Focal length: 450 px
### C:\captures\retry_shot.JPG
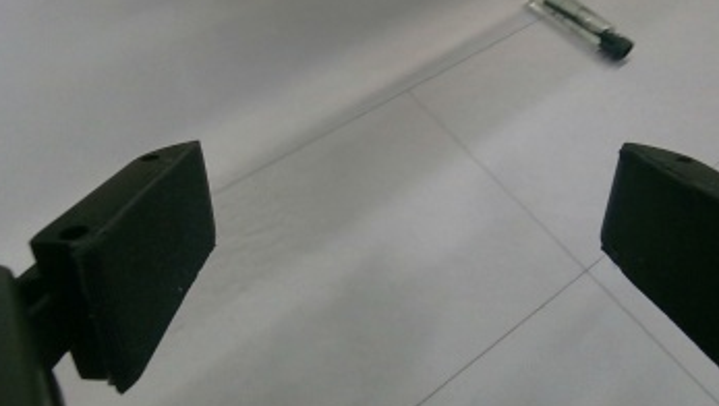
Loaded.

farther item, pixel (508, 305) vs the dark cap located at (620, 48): dark cap located at (620, 48)
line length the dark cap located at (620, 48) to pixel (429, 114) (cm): 8.3
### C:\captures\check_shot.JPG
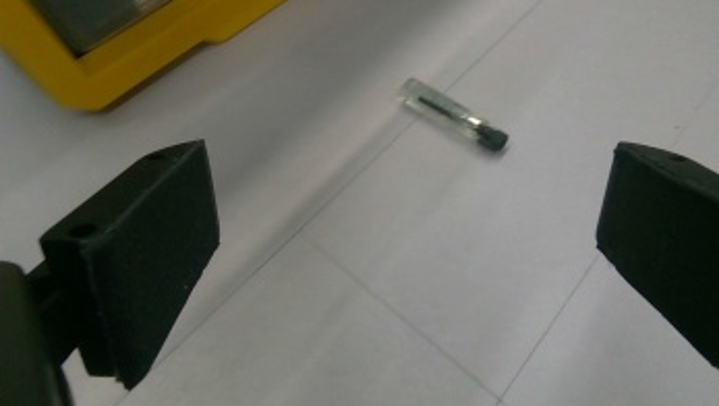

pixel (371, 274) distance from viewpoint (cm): 16.5
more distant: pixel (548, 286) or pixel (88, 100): pixel (88, 100)
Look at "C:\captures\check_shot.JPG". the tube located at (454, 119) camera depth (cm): 19.5
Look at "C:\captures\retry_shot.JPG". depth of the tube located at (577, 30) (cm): 18.7
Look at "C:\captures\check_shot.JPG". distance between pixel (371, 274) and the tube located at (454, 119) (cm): 7.9
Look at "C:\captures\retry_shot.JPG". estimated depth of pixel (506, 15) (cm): 19.6
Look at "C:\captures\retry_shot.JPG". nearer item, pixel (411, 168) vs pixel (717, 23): pixel (411, 168)
